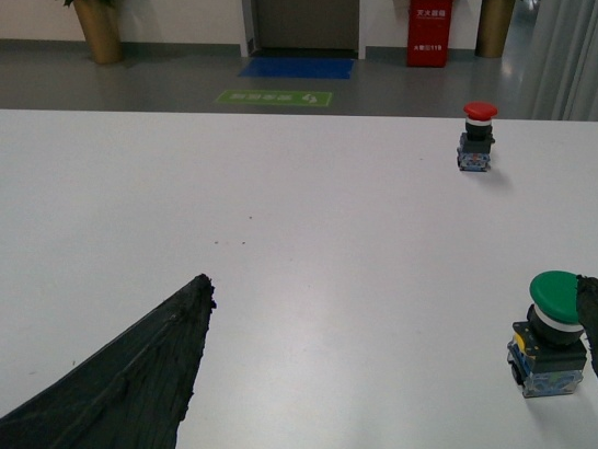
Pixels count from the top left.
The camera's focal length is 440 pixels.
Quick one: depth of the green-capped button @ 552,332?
around 0.237m

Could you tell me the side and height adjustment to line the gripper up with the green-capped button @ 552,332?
0.102m to the right and 0.116m down

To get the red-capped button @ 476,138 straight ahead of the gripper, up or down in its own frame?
down

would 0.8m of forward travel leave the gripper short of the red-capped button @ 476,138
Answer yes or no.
no

